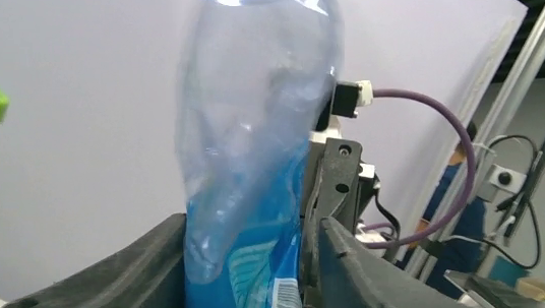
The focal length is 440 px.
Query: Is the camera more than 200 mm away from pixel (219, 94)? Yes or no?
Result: No.
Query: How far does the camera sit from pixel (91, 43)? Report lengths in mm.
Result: Somewhere near 748 mm.
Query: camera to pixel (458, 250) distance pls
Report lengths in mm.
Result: About 798 mm from the camera.
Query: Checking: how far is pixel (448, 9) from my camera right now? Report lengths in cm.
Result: Pixel (448, 9) sits about 89.1 cm away.
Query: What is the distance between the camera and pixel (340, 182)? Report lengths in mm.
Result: I'd say 246 mm.
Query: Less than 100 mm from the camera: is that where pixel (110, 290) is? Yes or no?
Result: Yes.
